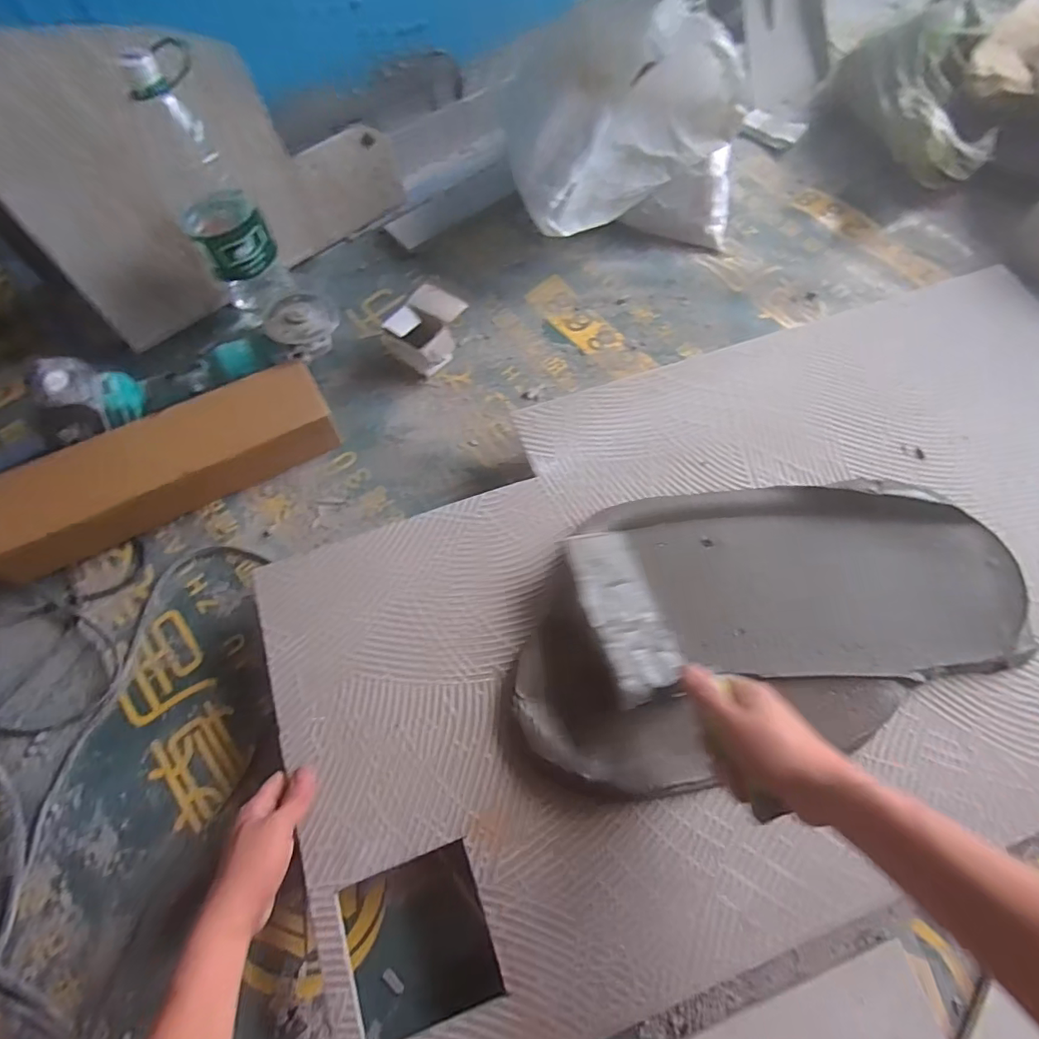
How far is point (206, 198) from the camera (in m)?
0.62
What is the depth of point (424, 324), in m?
0.72
